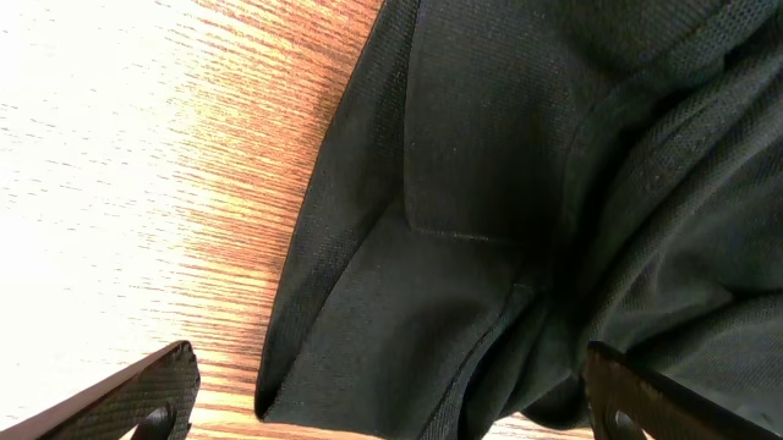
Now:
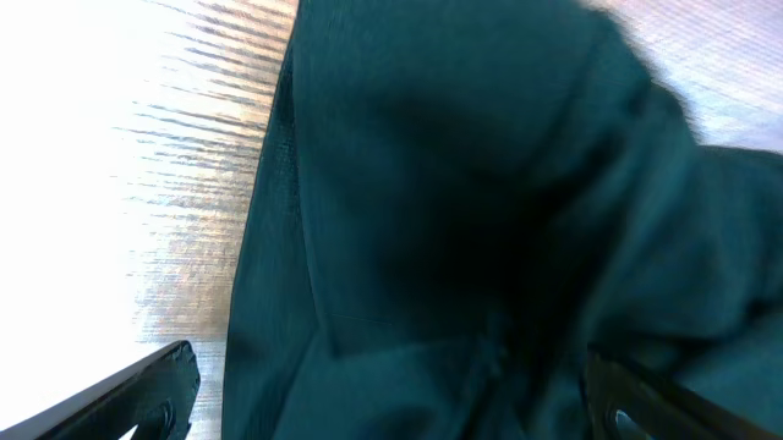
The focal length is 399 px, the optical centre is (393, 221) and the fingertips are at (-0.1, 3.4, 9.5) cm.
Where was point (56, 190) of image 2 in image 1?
out of view
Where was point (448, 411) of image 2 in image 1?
[496, 310]
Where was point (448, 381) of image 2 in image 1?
[501, 284]
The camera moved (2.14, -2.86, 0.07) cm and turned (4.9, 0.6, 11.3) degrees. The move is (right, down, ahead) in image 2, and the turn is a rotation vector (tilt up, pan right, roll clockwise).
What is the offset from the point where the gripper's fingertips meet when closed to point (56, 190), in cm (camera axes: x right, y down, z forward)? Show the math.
Same point in image 1: out of view, so can't triangulate
Depth by eye ≈ 9.5 cm
Right of the camera = (x − centre x) × depth / focal length = (56 − 393) × 9.5 / 399 = -8.0 cm
Down from the camera = (y − centre y) × depth / focal length = (190 − 221) × 9.5 / 399 = -0.7 cm
Offset = (right, down, depth) − fingertips = (-8.0, -0.7, 9.5) − (-0.1, 3.4, 9.5) = (-7.9, -4.1, 0.0) cm
Would the fingertips close on that exact spot? no
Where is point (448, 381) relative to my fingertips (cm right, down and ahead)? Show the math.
Same point in image 1: (501, 284)
Lens distortion: small
Corrected for the turn = (501, 284) rotated by (-4.9, -0.6, -11.3) degrees = (512, 297)
Shift in y = 297 − 381 = -84 px
Pixels from centre = 297 − 221 = 76 px
Depth = (focal length × move down − pixels from centre × move ahead) / shift = (399 × (-2.86) − 76 × 0.07) / (-84) = (-1141.14 − 5.32) / (-84) = -1146.46 / (-84) = 13.6 cm
Right of the camera = (x − centre x) × depth / focal length = (448 − 393) × 13.6 / 399 = 1.9 cm
Down from the camera = (y − centre y) × depth / focal length = (381 − 221) × 13.6 / 399 = 5.5 cm
Offset = (right, down, depth) − fingertips = (1.9, 5.5, 13.6) − (-0.1, 3.4, 9.5) = (2.0, 2.1, 4.1) cm
Would the fingertips close on that exact spot? no
